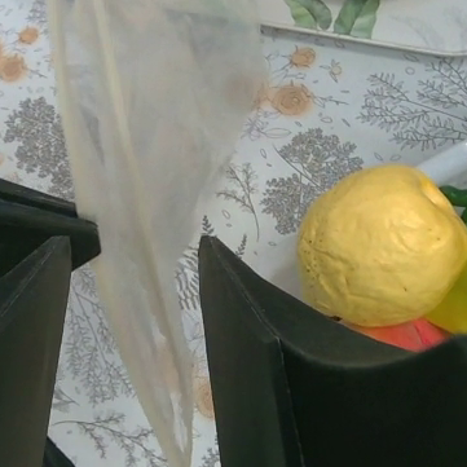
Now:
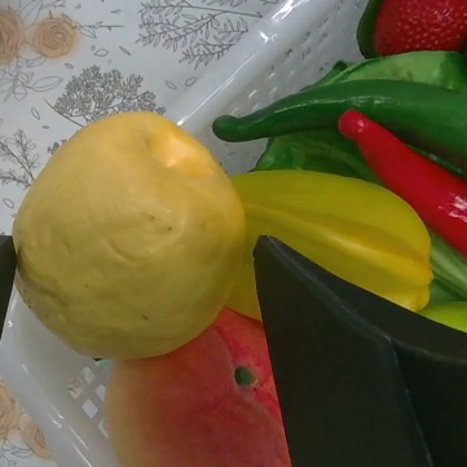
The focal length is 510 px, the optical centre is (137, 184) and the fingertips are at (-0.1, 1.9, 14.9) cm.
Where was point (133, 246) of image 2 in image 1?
[413, 242]
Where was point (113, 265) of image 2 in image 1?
[396, 251]
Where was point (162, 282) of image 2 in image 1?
[425, 269]
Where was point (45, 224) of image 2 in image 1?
[352, 218]
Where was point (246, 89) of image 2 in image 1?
[465, 172]
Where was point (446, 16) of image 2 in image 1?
out of view
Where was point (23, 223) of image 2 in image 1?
[330, 215]
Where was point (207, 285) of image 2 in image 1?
[445, 282]
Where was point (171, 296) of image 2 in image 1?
[426, 280]
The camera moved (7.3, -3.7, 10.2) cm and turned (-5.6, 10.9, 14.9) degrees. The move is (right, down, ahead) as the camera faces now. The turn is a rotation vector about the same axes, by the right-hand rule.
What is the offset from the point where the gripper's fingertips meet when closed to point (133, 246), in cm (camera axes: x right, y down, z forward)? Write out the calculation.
Match in image 1: (413, 242)
Lens distortion: small
Corrected for the turn = (413, 242) rotated by (5.6, -10.9, -14.9) degrees = (298, 135)
Parallax in x = 298 - 133 = 165 px
Pixels from centre = 298 - 137 = 161 px
Depth = (focal length * move right - pixels from centre * move ahead) / parallax = (510 * 7.3 - 161 * 10.2) / 165 = (3723 - 1642.2) / 165 = 2080.8 / 165 = 12.6 cm
Right of the camera = (x - centre x) * depth / focal length = (133 - 137) * 12.6 / 510 = -0.1 cm
Down from the camera = (y - centre y) * depth / focal length = (246 - 184) * 12.6 / 510 = 1.5 cm
From the fingertips = (right, down, depth) - fingertips = (-0.1, 1.5, 12.6) - (-0.1, 1.9, 14.9) = (0.0, -0.4, -2.3) cm
Between the fingers? no
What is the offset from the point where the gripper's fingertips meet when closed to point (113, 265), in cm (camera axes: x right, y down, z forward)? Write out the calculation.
Match in image 1: (396, 251)
Lens distortion: small
Corrected for the turn = (396, 251) rotated by (5.6, -10.9, -14.9) degrees = (285, 147)
Parallax in x = 285 - 113 = 172 px
Pixels from centre = 285 - 137 = 148 px
Depth = (focal length * move right - pixels from centre * move ahead) / parallax = (510 * 7.3 - 148 * 10.2) / 172 = (3723 - 1509.6) / 172 = 2213.4 / 172 = 12.9 cm
Right of the camera = (x - centre x) * depth / focal length = (113 - 137) * 12.9 / 510 = -0.6 cm
Down from the camera = (y - centre y) * depth / focal length = (265 - 184) * 12.9 / 510 = 2.0 cm
From the fingertips = (right, down, depth) - fingertips = (-0.6, 2.0, 12.9) - (-0.1, 1.9, 14.9) = (-0.5, 0.1, -2.0) cm
Between the fingers? maybe
